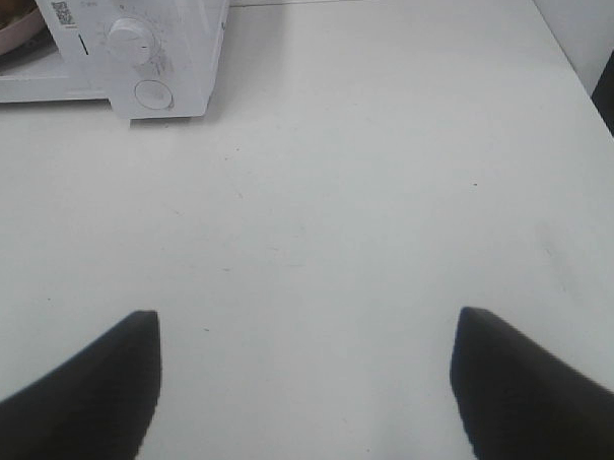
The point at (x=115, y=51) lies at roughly 17.3 inches from the camera.
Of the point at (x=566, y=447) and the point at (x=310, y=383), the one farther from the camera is the point at (x=310, y=383).
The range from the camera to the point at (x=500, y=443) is 3.9 inches.
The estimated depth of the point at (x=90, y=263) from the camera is 17.0 inches.
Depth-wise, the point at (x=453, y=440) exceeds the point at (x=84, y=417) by 9.8 inches.
